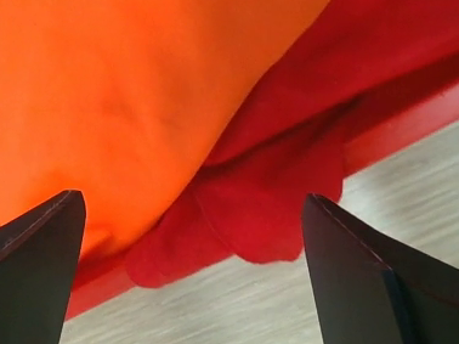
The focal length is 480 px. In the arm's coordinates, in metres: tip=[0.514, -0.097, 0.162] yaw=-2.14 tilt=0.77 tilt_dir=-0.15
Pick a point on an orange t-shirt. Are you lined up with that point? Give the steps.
Orange t-shirt: at (137, 9)
Going straight down, the gripper lands at: (245, 157)
Gap right in the image: about -0.046 m
Gap up in the image: about 0.063 m
Image right, in the arm's axes = (cos(yaw), sin(yaw)) = (cos(-2.14), sin(-2.14)) = (-0.539, -0.842)
Image up, in the arm's axes = (-sin(yaw), cos(yaw)) = (0.842, -0.539)
Move = gap right * image right + gap up * image up = -0.046 * (-0.539, -0.842) + 0.063 * (0.842, -0.539) = (0.078, 0.005) m
Target = tip + move = (0.514, -0.097) + (0.078, 0.005) = (0.592, -0.092) m
Distance to move = sqrt(0.078^2 + 0.005^2) = 0.078 m
Lined up (within 0.02 m)? 0.078 >= 0.02, so no
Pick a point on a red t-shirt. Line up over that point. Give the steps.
Red t-shirt: at (282, 179)
Going straight down, the gripper lands at: (245, 157)
Gap right in the image: about 0.017 m
Gap up in the image: about -0.007 m
Image right, in the arm's axes = (cos(yaw), sin(yaw)) = (cos(-2.14), sin(-2.14)) = (-0.539, -0.842)
Image up, in the arm's axes = (-sin(yaw), cos(yaw)) = (0.842, -0.539)
Move = gap right * image right + gap up * image up = 0.017 * (-0.539, -0.842) + (-0.007) * (0.842, -0.539) = (-0.015, -0.011) m
Target = tip + move = (0.514, -0.097) + (-0.015, -0.011) = (0.499, -0.108) m
Distance to move = sqrt((-0.015)^2 + (-0.011)^2) = 0.019 m
Lined up already (within 0.02 m)? 0.019 < 0.02, so yes
